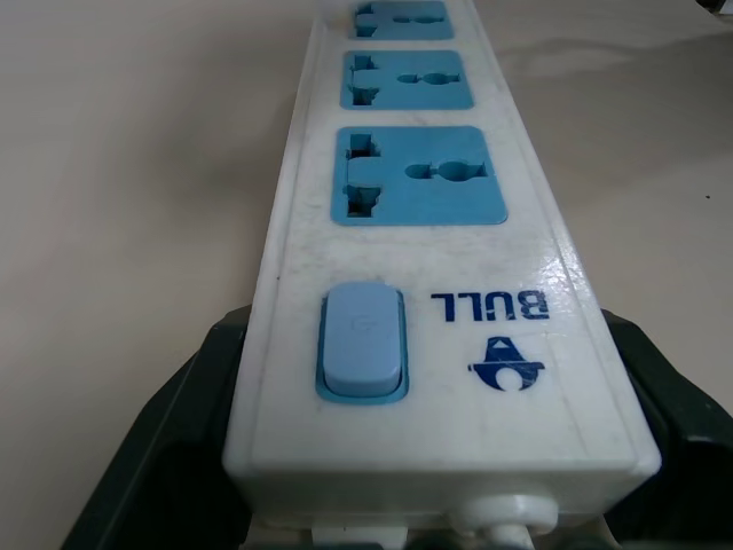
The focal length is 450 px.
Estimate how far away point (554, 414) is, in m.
0.06
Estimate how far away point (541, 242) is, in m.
0.08
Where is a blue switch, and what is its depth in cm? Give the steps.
Location: (362, 342)
Opposite edges: (362, 282), (362, 403)
Span in pixels = 403 - 282 = 121 px
Physical span ~ 1.8 cm
Distance from the camera = focal length * physical span / span in pixels = 450 * 1.8 / 121 = 6.7 cm
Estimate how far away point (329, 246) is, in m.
0.08
